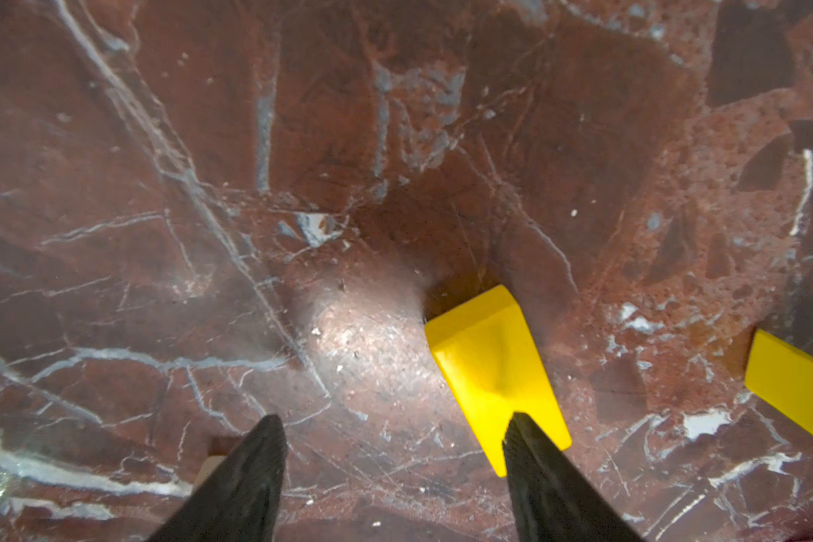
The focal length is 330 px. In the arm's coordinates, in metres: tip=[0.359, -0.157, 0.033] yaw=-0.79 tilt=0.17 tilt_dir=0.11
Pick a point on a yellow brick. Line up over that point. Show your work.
Yellow brick: at (489, 359)
Where the gripper would land: (389, 374)
Gap right in the picture ≈ 0.028 m
Gap up in the picture ≈ 0.016 m
Picture right, in the arm's axes = (cos(yaw), sin(yaw)) = (cos(-0.79), sin(-0.79)) = (0.704, -0.710)
Picture up, in the arm's axes = (-sin(yaw), cos(yaw)) = (0.710, 0.704)
Move = gap right × picture right + gap up × picture up = 0.028 × (0.704, -0.710) + 0.016 × (0.710, 0.704) = (0.031, -0.009) m
Goal = tip + move = (0.359, -0.157) + (0.031, -0.009) = (0.390, -0.166) m
Length of the move = √(0.031² + (-0.009)²) = 0.032 m
Lined up to begin with (within 0.02 m)? 0.032 ≥ 0.02, so no
